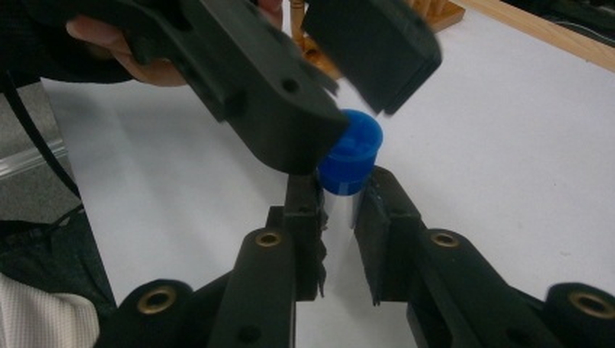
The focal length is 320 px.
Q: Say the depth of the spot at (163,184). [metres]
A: 0.250 m
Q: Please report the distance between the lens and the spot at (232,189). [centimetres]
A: 24.8 cm
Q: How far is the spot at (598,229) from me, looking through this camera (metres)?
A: 0.227 m
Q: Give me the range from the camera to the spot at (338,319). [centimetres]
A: 19.1 cm
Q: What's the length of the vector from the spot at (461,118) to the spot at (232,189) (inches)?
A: 8.7 in
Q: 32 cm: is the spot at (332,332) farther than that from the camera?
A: nope
